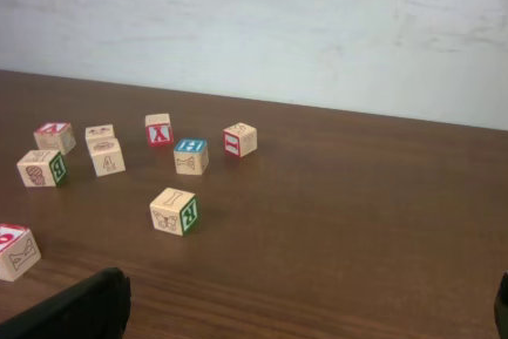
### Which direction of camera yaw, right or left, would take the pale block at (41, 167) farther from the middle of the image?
right

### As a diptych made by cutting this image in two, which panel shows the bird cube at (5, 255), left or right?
left

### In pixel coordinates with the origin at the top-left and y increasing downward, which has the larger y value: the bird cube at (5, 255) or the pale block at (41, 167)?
the bird cube

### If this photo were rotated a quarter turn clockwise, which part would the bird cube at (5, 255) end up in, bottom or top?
top

